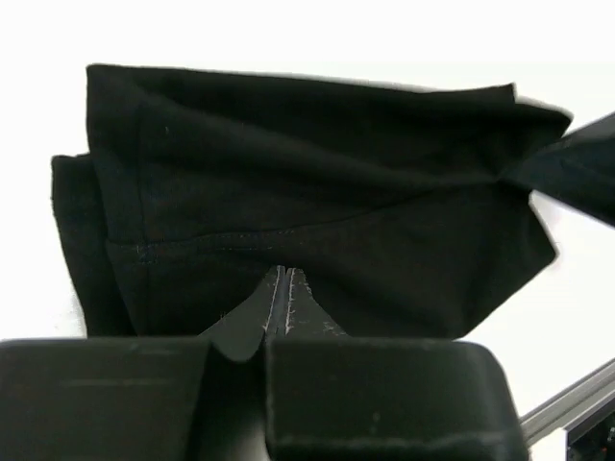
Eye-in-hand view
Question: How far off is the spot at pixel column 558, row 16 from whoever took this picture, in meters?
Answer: 0.322

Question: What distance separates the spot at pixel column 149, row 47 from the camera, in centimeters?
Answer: 16.5

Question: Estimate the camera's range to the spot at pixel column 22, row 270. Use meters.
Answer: 0.149

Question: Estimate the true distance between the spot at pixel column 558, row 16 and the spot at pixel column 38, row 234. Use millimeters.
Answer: 415

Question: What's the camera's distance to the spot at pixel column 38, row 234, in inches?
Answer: 5.9

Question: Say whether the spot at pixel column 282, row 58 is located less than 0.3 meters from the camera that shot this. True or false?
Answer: True.

